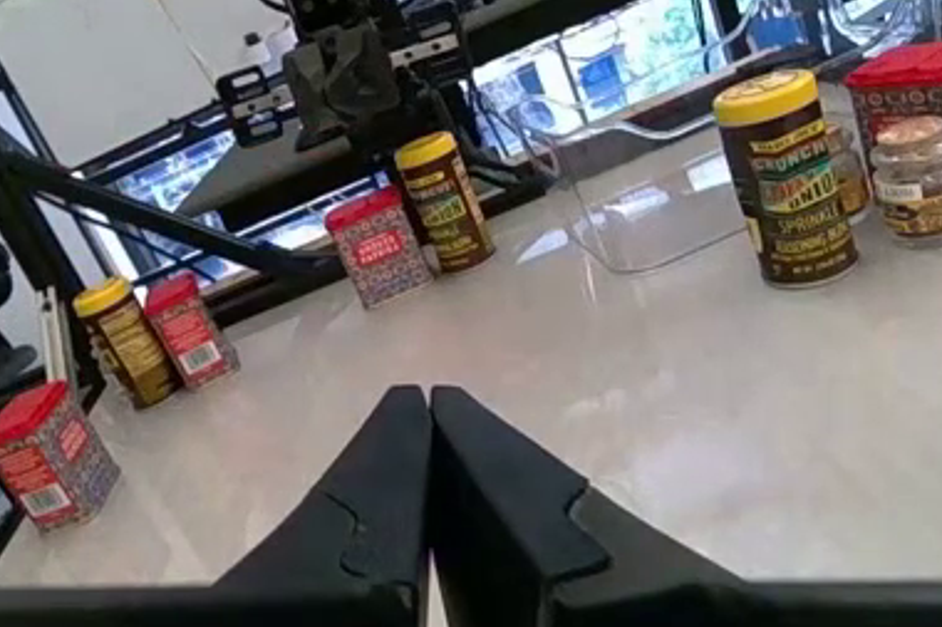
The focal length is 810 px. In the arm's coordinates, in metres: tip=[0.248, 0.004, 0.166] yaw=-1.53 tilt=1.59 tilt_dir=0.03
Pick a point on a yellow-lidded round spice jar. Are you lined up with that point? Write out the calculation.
Yellow-lidded round spice jar: pixel (769, 107)
Spot straight below the gripper: below the image
Error right in the image ≈ 0.181 m
Error up in the image ≈ 0.308 m
Image right, in the arm's axes = (cos(yaw), sin(yaw)) = (cos(-1.53), sin(-1.53)) = (0.041, -0.999)
Image up, in the arm's axes = (-sin(yaw), cos(yaw)) = (0.999, 0.041)
Move = error right * image right + error up * image up = 0.181 * (0.041, -0.999) + 0.308 * (0.999, 0.041) = (0.315, -0.168) m
New position = tip + move = (0.248, 0.004) + (0.315, -0.168) = (0.563, -0.164) m
Length of the move = sqrt(0.315^2 + (-0.168)^2) = 0.357 m
Lined up (within 0.02 m)? 0.357 >= 0.02, so no
